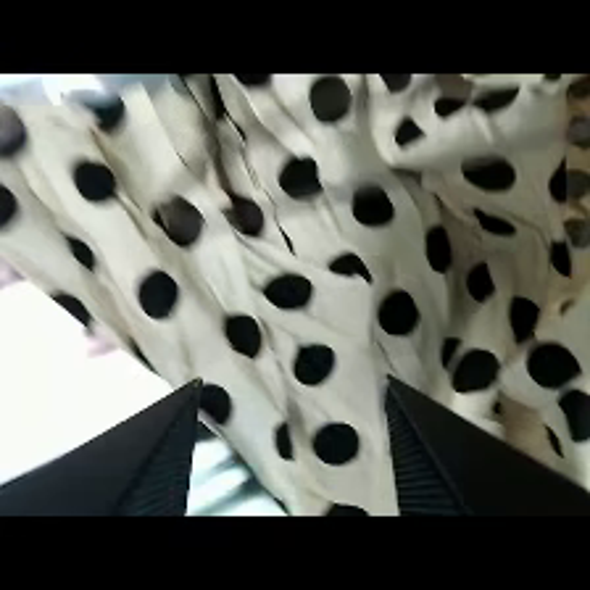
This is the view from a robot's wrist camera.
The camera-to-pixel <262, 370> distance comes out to three hundred twenty millimetres.
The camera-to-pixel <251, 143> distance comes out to three hundred twenty-six millimetres.
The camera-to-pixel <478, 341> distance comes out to three hundred fifty-nine millimetres.
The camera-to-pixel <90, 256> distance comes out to three hundred six millimetres.
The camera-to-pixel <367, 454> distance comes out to three hundred forty millimetres.
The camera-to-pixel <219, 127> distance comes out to three hundred twenty-five millimetres.
